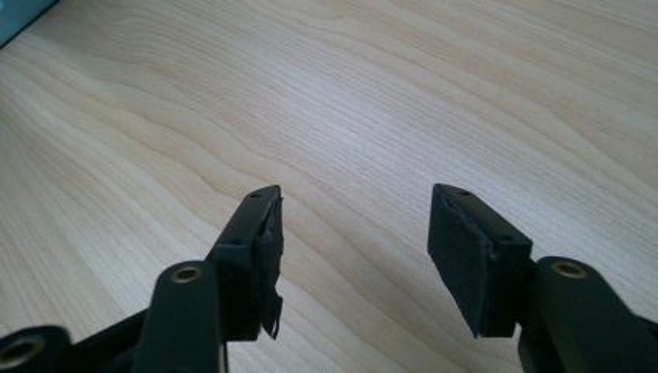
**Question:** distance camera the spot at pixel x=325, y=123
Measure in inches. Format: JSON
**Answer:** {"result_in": 7.0}

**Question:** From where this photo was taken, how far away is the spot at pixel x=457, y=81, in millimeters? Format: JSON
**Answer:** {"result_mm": 175}

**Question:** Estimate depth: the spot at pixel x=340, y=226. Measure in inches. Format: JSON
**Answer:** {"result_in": 6.1}

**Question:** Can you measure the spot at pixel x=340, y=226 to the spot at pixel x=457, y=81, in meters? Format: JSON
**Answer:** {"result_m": 0.097}

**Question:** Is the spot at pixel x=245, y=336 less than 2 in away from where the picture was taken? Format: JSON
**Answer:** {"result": false}

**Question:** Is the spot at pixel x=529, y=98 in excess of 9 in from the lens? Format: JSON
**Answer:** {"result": false}

